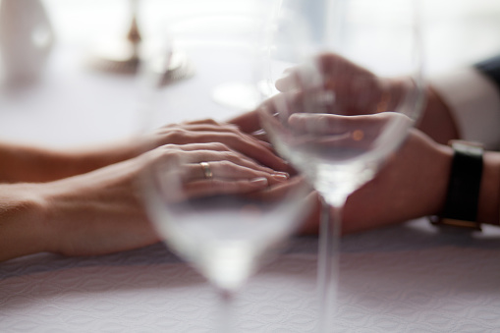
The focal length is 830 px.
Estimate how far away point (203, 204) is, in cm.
36.0
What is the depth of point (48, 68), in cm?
84.2
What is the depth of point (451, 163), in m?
0.589
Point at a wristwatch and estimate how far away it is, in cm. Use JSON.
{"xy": [463, 187], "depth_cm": 58.2}
